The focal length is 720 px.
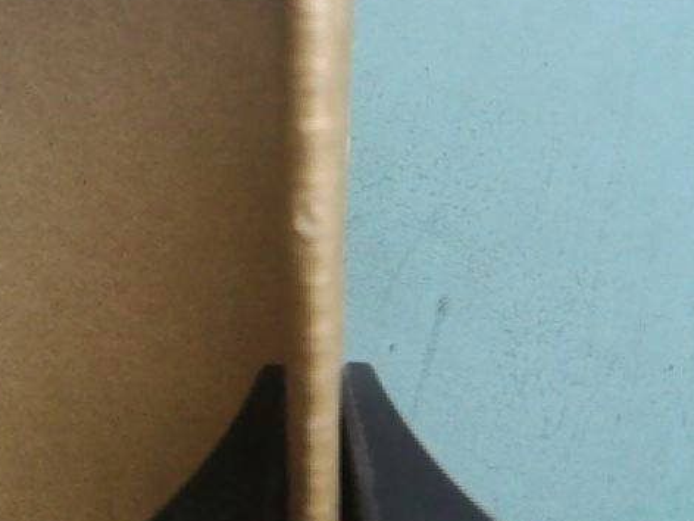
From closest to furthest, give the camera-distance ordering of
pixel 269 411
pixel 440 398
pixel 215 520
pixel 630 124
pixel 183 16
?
1. pixel 215 520
2. pixel 269 411
3. pixel 183 16
4. pixel 440 398
5. pixel 630 124

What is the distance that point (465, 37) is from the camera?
17.73 inches

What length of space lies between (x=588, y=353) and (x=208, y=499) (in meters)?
0.370

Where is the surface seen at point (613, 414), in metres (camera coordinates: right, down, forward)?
(0.145, 0.083, 0.412)

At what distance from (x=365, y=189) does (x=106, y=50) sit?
275mm

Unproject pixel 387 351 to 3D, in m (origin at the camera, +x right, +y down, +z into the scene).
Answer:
(0.022, 0.049, 0.401)

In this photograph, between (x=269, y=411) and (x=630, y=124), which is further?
(x=630, y=124)

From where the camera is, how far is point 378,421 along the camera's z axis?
0.101 meters

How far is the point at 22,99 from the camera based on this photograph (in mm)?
155

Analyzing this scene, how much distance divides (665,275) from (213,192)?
13.75 inches

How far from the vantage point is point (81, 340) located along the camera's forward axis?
0.559 ft

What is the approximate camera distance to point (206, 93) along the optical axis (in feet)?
0.504

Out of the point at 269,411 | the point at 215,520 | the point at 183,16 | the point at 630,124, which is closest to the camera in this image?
the point at 215,520

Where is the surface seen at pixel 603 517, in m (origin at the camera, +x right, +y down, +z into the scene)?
(0.134, 0.134, 0.399)

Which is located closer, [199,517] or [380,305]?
[199,517]

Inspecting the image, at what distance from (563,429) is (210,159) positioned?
31.0 centimetres

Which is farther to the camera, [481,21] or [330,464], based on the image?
[481,21]

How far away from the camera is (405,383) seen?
15.70 inches

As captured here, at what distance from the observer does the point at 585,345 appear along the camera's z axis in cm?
41.9

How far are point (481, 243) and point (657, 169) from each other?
122 millimetres

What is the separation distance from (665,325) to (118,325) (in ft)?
1.147

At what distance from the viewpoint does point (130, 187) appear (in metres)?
0.160

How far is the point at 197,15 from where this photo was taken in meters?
0.149
